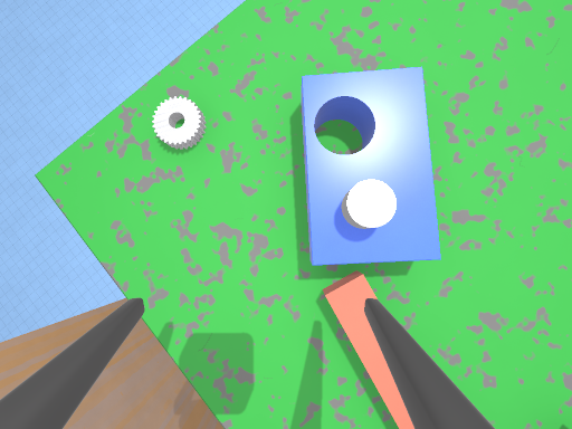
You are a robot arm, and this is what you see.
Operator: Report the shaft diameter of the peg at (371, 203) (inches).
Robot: 1.0
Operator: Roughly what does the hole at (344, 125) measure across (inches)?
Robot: 1.4
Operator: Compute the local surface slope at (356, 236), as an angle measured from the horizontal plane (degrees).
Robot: 0
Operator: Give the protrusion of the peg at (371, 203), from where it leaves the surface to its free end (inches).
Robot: 0.7
